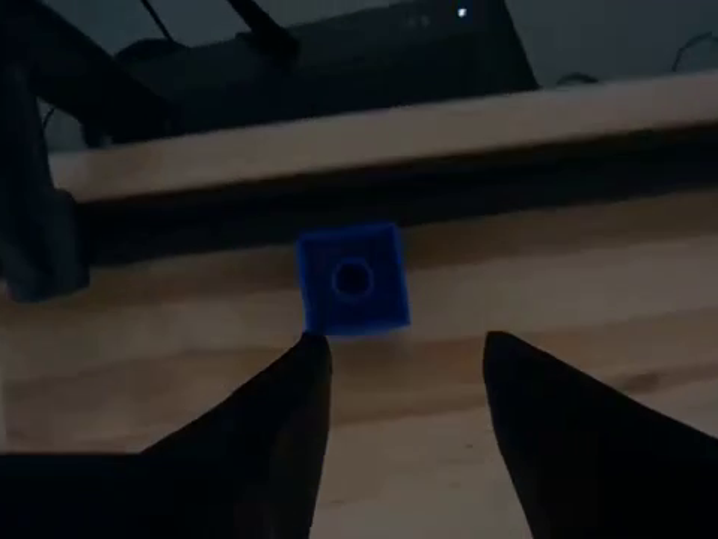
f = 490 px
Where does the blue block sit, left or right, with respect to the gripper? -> left
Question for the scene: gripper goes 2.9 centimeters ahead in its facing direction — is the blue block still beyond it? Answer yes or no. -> yes
